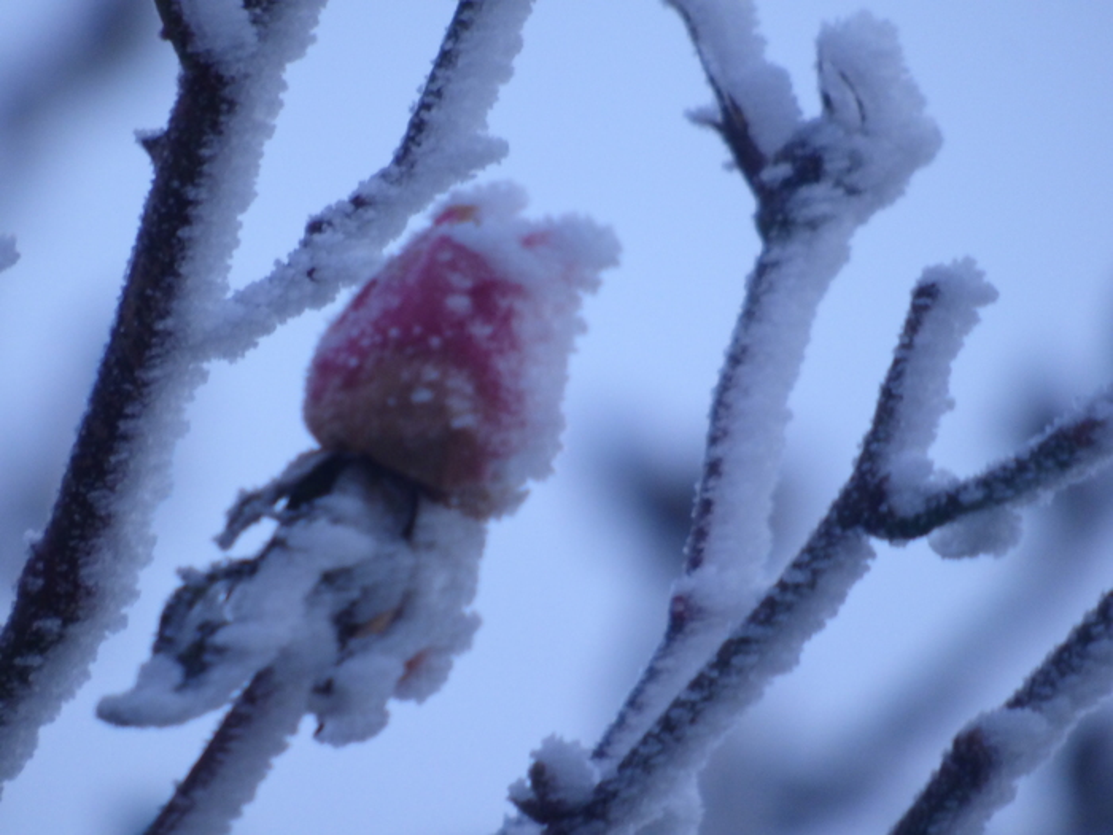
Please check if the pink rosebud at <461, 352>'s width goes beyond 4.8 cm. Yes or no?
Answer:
No.
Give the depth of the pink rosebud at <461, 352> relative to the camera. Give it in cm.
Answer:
12.7 cm.
